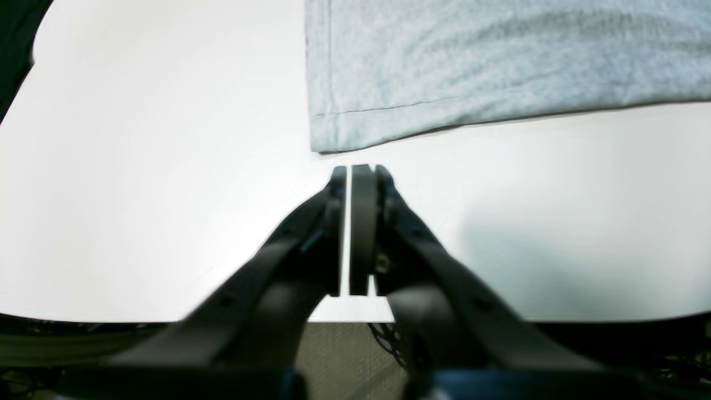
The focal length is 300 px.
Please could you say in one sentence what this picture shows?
The picture shows a dark gripper over a white surface with a light blue-grey cloth lying on it.
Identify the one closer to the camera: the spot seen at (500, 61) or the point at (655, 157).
The point at (655, 157)
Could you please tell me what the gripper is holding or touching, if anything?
Nothing that can be seen.
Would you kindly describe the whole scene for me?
A light blue-grey piece of fabric with a stitched edge lies on a plain white surface, near the top of the view. Dark gripper fingers reach in from the bottom, and something dark is at the upper left. Below the edge of the white surface, a darker area with a dark, cord-like item is visible.
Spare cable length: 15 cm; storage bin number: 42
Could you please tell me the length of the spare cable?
The spare cable is 15 cm long.
